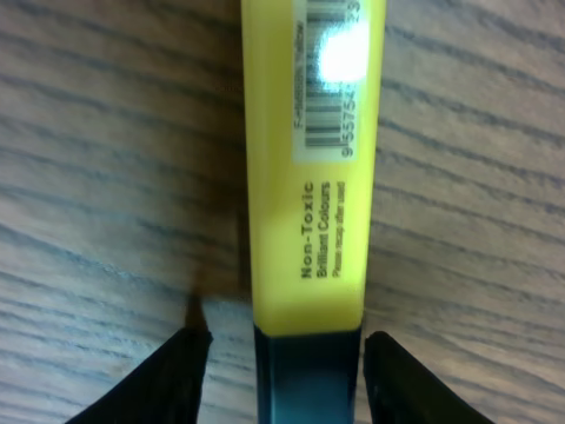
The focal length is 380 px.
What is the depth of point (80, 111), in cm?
7.7
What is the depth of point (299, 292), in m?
0.075
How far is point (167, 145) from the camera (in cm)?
8.1
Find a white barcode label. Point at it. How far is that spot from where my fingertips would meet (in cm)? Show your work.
Where the fingertips would meet: at (286, 350), depth ~ 9.5 cm
White barcode label: at (331, 28), depth ~ 6.2 cm
Forward = object depth - fingertip depth = 6.2 - 9.5 = -3.3 cm
Right of the fingertips ~ 0.7 cm
Down from the fingertips ~ -6.5 cm
Total distance = sqrt(forward**2 + right**2 + down**2) = sqrt((-3.3)**2 + 0.7**2 + (-6.5)**2) = 7.3 cm
